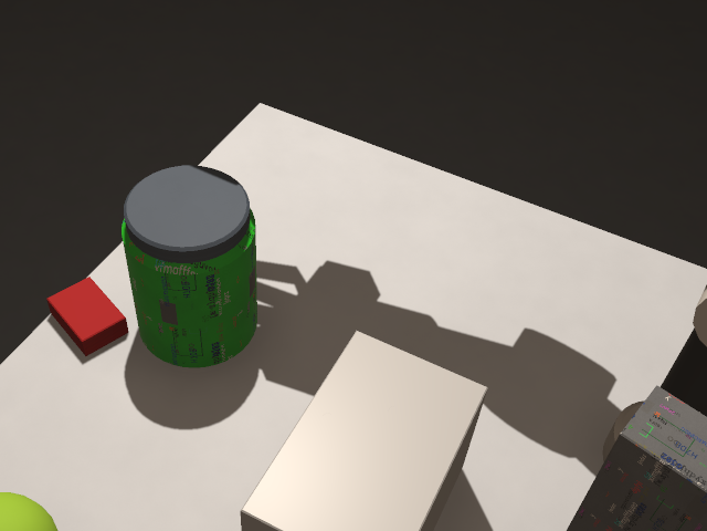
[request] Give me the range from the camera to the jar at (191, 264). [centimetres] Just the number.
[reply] 55.0
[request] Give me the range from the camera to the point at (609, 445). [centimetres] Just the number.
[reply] 58.8
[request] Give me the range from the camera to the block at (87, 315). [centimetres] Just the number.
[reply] 63.3
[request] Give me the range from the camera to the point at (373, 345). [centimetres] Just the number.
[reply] 53.3
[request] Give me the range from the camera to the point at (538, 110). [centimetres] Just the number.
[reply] 189.0
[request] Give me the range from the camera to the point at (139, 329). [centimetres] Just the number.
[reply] 63.0
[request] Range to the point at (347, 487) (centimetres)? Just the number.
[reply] 46.7
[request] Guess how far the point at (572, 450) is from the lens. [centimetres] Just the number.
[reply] 60.5
